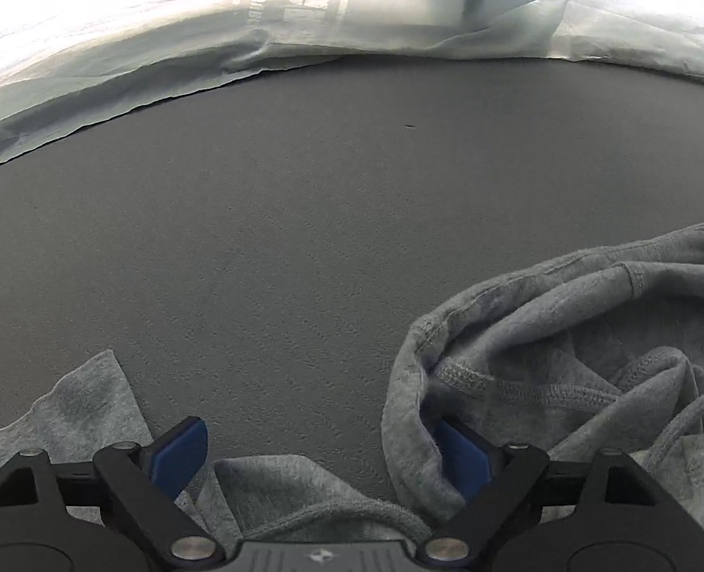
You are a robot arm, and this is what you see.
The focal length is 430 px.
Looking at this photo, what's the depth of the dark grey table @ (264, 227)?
Close to 8.4in.
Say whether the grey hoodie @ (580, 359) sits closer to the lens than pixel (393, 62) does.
Yes.
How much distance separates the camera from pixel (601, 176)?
Looks like 9.2in.
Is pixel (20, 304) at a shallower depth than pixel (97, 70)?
Yes.
